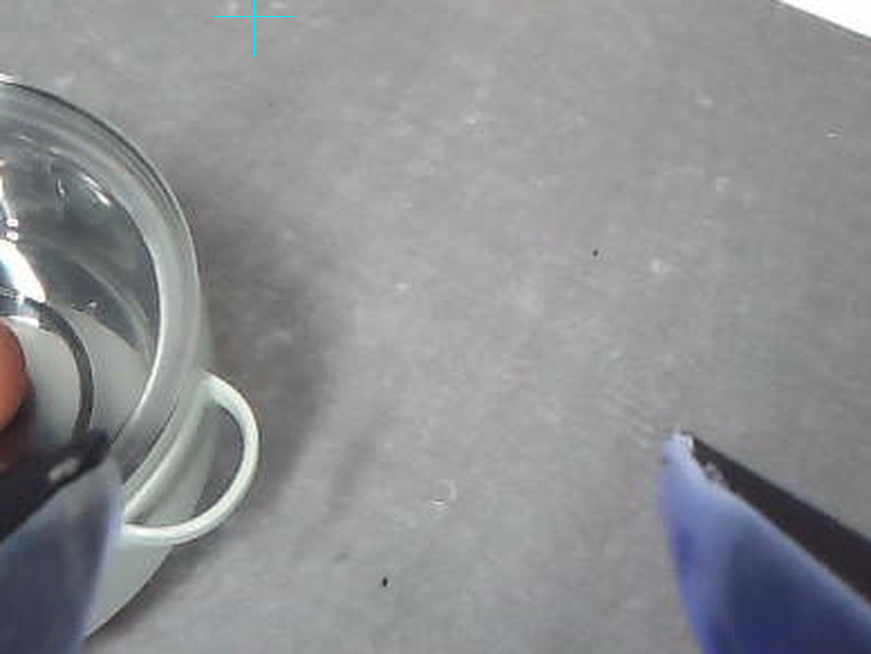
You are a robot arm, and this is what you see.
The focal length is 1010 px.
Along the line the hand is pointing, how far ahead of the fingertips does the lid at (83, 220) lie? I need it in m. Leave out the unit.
0.326
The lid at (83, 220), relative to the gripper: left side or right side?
left
